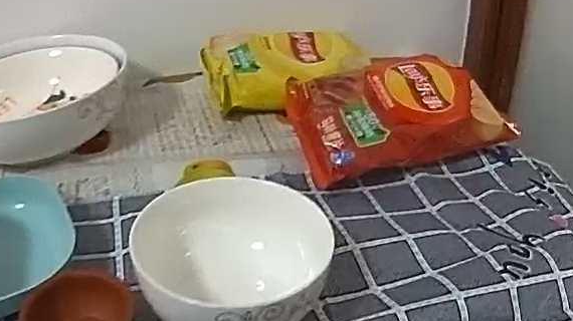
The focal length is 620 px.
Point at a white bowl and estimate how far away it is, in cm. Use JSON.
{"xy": [229, 255], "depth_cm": 41.4}
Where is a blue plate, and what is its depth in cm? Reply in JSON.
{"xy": [11, 237], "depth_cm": 46.0}
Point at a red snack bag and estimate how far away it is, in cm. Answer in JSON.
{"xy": [413, 110], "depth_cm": 50.5}
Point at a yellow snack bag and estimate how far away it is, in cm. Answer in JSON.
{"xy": [245, 65], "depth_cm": 57.6}
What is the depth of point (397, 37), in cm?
72.2
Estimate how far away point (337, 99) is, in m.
0.504
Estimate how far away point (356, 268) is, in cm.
43.0
